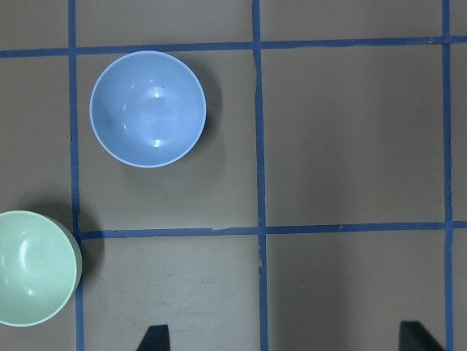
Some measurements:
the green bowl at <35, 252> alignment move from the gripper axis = left: 30 cm / down: 5 cm
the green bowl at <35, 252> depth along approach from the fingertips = 32 cm
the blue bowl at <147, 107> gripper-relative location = left: 15 cm / up: 13 cm / forward: 34 cm
